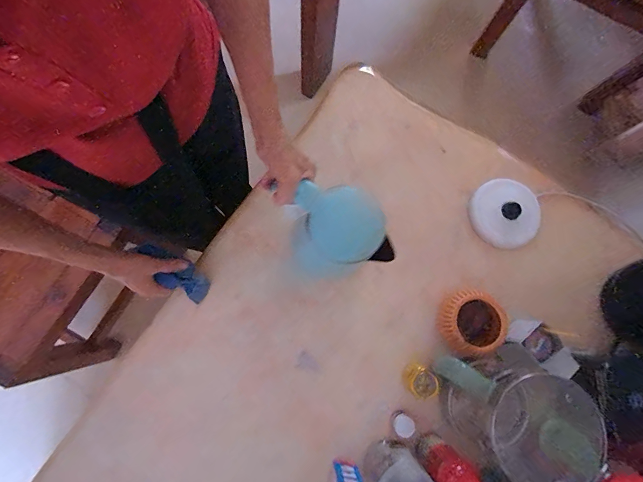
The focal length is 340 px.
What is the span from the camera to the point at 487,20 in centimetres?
167.2

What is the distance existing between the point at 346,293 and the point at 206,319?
267mm

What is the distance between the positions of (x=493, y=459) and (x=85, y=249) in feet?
2.17

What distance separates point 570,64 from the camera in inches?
56.24

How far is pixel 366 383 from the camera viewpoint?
24.32 inches

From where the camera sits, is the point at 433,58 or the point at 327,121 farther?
the point at 433,58

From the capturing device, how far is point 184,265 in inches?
21.87

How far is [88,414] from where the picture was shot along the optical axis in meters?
0.58

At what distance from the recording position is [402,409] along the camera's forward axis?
23.69 inches

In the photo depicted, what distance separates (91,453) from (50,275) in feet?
1.57

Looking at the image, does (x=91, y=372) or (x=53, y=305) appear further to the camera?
(x=91, y=372)

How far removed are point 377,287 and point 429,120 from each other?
37.6 cm

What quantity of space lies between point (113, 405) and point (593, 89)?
6.126ft

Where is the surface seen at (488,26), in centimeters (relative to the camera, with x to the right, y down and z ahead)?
(82.0, -105.3, 168.0)

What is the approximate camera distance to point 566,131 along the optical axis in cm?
150.3

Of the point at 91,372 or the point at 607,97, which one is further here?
the point at 607,97

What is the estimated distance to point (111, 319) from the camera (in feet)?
2.63

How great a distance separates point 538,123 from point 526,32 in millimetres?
421

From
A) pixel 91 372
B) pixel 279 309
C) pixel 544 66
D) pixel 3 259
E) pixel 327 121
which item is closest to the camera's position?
pixel 279 309

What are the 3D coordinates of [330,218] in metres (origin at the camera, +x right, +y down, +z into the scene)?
(0.013, -0.031, 0.460)

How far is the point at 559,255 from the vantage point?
2.198 feet

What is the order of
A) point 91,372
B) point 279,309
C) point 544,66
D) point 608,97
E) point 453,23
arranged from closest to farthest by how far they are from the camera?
point 279,309, point 91,372, point 608,97, point 544,66, point 453,23

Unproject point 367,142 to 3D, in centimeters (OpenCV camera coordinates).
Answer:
(9.7, -20.9, 72.6)
